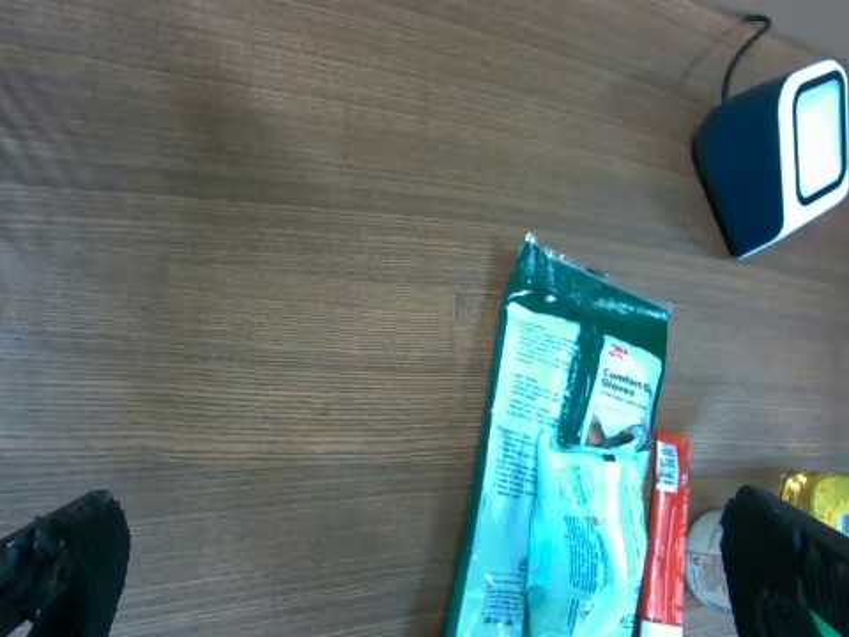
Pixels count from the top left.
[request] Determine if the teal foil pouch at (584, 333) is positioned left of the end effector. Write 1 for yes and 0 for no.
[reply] 0
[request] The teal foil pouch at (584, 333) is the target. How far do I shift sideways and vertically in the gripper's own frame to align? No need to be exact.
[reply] It's 10 cm to the right and 10 cm down in the gripper's frame.
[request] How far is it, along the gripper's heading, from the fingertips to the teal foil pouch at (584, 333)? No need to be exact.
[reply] Estimated 26 cm.
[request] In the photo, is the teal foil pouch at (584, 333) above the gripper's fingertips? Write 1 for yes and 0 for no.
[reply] 1.
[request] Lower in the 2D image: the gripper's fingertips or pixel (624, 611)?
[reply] In the 2D image, pixel (624, 611) appears lower than the gripper's fingertips.
